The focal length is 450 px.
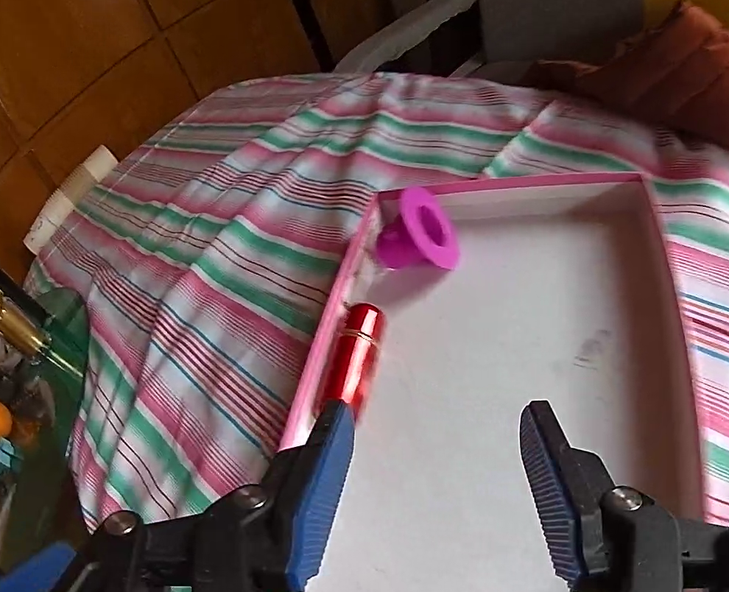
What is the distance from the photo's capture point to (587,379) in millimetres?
202

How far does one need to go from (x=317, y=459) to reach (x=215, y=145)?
607 millimetres

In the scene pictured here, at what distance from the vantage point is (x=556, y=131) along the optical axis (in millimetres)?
339

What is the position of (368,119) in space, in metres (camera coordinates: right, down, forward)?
(0.000, -0.188, 0.460)

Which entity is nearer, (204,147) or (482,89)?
(482,89)

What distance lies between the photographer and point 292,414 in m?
0.219

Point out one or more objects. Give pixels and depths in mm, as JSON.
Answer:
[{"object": "red metal cylinder", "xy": [358, 358], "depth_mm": 238}, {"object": "shallow pink-rimmed tray", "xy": [668, 310], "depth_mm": 187}]

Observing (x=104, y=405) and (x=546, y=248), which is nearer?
(x=546, y=248)

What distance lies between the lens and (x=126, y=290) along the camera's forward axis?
441 mm

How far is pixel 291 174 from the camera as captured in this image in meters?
0.435

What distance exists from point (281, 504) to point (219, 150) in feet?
1.958

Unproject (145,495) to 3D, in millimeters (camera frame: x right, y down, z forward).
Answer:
(-152, 132, 259)

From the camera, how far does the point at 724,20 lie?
19.54 inches

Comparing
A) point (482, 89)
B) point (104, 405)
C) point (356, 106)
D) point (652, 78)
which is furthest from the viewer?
point (356, 106)

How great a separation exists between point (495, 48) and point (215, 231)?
80.1cm

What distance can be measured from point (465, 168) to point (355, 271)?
13.8 cm

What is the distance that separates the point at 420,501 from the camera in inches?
7.80

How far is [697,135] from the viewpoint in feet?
0.907
